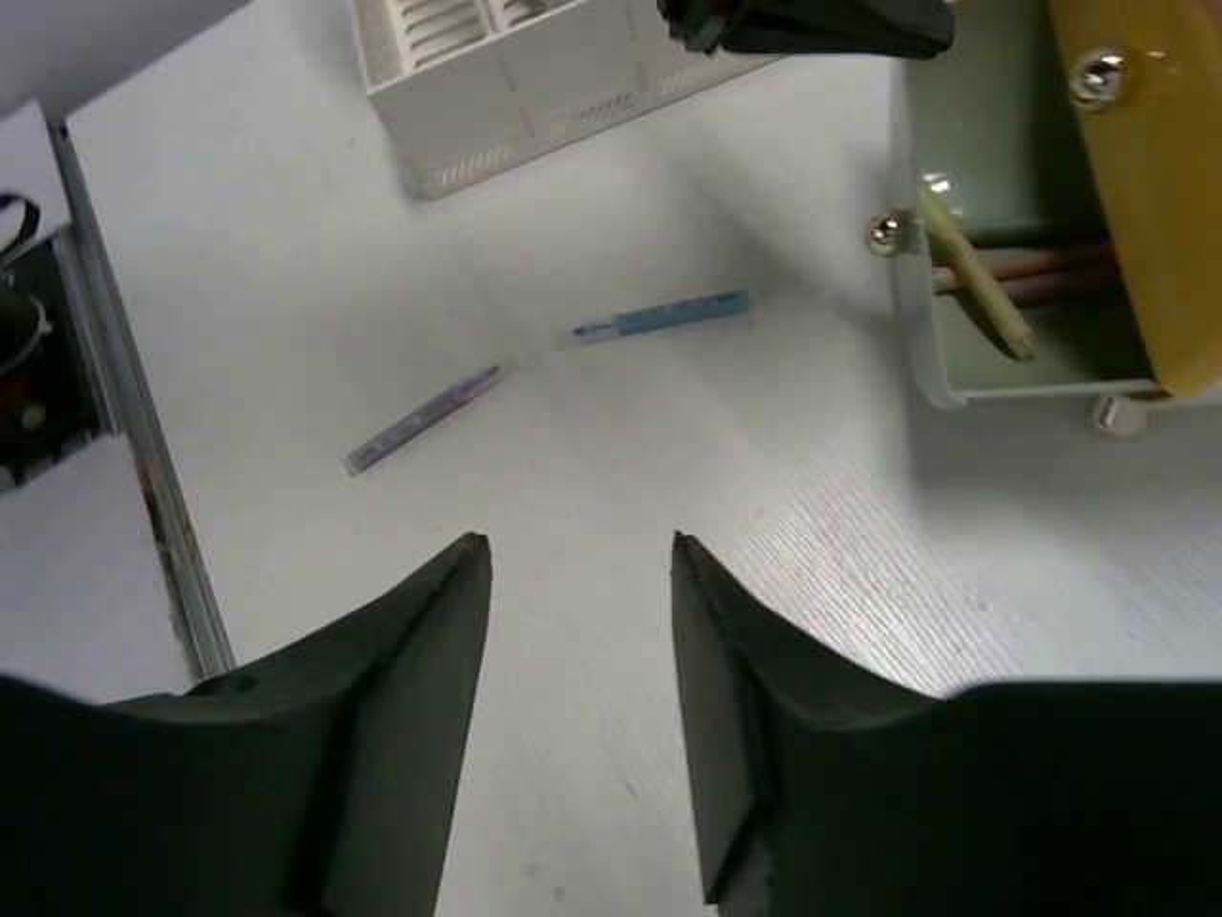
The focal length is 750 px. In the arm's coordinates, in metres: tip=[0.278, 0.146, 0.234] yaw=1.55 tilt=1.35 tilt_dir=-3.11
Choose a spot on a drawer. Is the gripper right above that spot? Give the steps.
Drawer: pixel (1156, 138)
Spot straight below the gripper: (700, 715)
Error right in the picture ≈ 0.177 m
Error up in the picture ≈ 0.161 m
Picture right, in the arm's axes = (cos(yaw), sin(yaw)) = (cos(1.55), sin(1.55)) = (0.021, 1.000)
Picture up, in the arm's axes = (-sin(yaw), cos(yaw)) = (-1.000, 0.021)
Move = error right * picture right + error up * picture up = 0.177 * (0.021, 1.000) + 0.161 * (-1.000, 0.021) = (-0.157, 0.180) m
Target = tip + move = (0.278, 0.146) + (-0.157, 0.180) = (0.121, 0.326) m
Distance to move = sqrt((-0.157)^2 + 0.180^2) = 0.239 m
Lined up (within 0.02 m)? 0.239 >= 0.02, so no
